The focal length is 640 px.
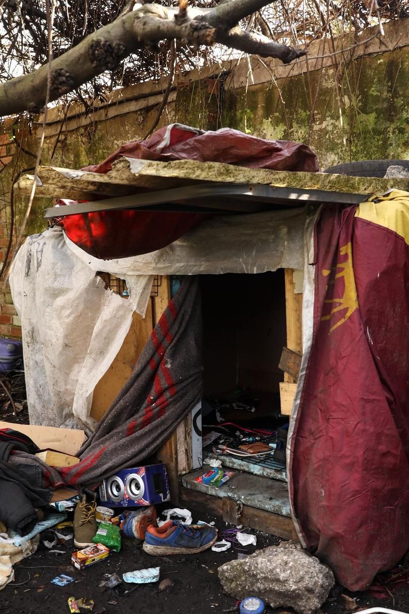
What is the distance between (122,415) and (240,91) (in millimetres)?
2795

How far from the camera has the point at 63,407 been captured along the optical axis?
4744 millimetres

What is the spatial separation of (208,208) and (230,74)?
2.23 m

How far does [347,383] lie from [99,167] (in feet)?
5.22

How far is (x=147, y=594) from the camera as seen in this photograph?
10.5 ft

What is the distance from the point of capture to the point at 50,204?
641cm

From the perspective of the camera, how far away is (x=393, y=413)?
10.4ft

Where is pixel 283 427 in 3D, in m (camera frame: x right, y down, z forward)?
(0.51, 0.78, 4.22)

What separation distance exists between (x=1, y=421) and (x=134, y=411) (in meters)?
1.78

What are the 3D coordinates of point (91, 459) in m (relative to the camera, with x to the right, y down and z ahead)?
(-0.73, 0.98, 4.13)

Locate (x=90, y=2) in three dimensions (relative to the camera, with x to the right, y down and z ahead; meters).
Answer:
(-0.97, -2.58, 5.37)

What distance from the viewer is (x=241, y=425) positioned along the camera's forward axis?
5.11 m

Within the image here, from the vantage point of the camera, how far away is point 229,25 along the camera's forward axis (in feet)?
7.49

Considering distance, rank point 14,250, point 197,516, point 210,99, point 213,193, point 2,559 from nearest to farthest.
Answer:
point 213,193 → point 2,559 → point 197,516 → point 210,99 → point 14,250

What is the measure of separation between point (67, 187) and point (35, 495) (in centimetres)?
191

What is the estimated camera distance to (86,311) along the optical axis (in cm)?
442

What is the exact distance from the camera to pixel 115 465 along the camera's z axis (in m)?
4.04

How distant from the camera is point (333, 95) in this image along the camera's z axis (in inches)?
184

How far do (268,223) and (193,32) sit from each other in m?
1.56

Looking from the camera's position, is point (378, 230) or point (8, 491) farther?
point (8, 491)

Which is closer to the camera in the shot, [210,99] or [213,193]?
[213,193]

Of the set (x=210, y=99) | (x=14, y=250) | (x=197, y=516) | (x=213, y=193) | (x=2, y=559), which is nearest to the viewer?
(x=213, y=193)

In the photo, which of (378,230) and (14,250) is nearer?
(378,230)
